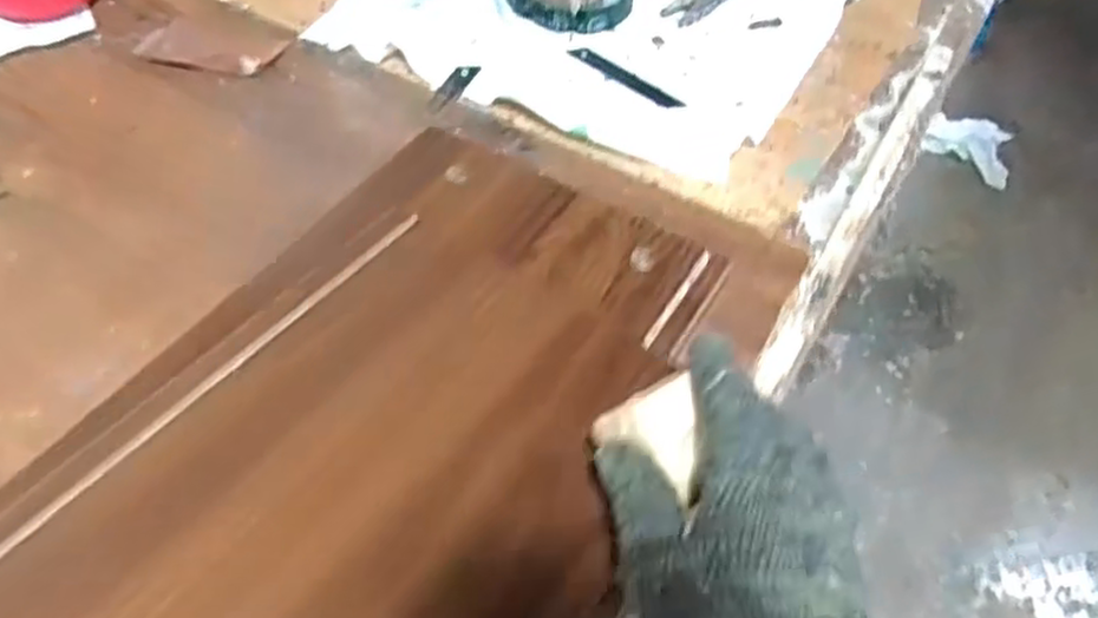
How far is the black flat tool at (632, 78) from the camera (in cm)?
63.1
